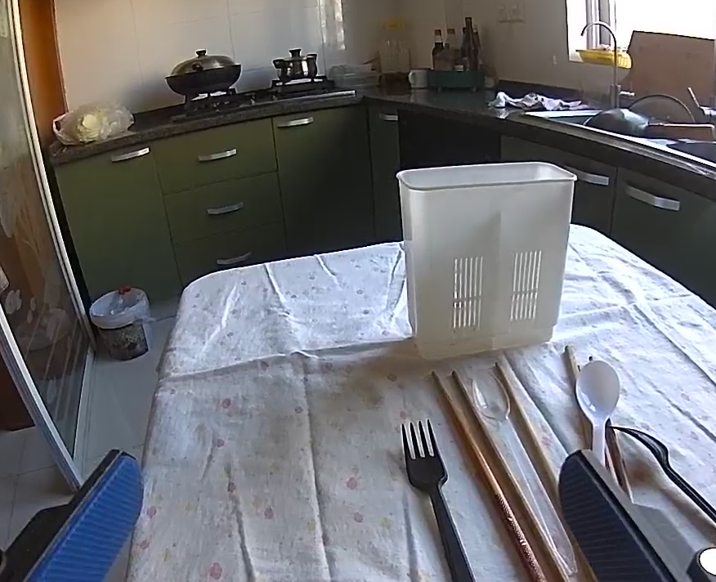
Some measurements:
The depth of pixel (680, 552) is 6 cm.
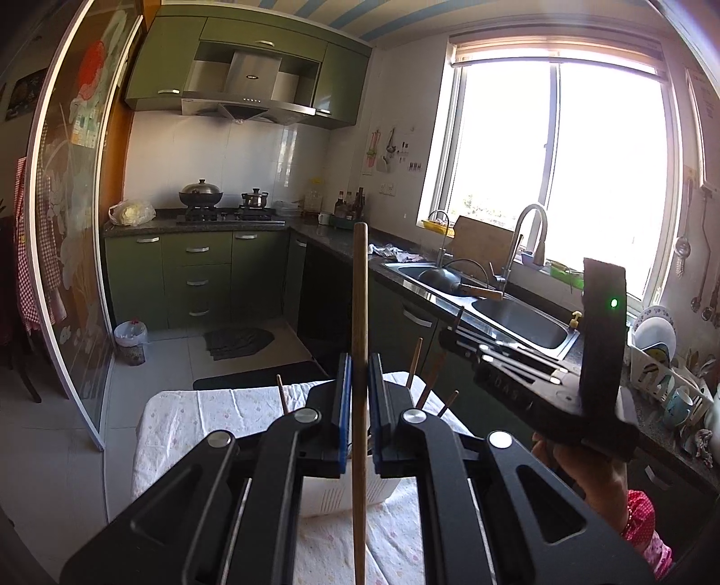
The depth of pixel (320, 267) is 150 cm.
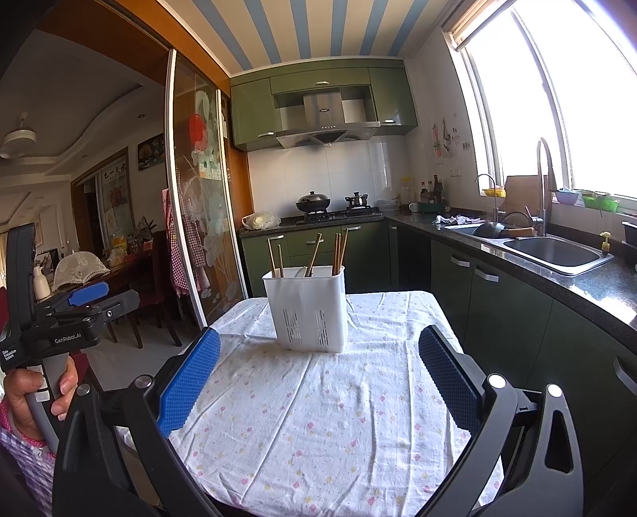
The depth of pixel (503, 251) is 62 cm.
